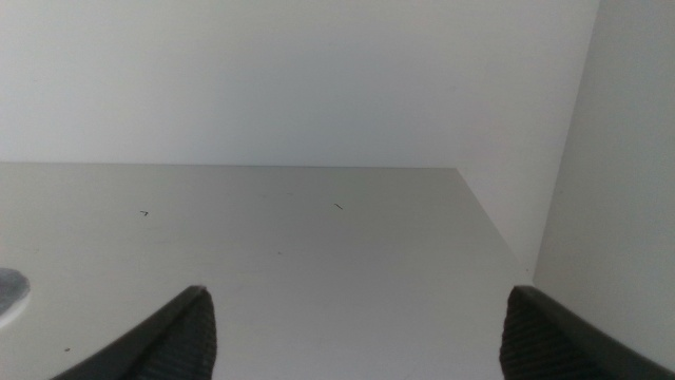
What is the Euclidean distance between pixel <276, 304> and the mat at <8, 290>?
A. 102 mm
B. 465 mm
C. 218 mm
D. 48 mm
C
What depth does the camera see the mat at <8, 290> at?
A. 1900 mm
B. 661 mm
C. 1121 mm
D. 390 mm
D
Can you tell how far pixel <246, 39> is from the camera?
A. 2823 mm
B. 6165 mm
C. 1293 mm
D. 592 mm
D
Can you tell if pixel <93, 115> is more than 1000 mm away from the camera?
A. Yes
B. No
B
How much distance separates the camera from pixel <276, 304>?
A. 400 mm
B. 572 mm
A
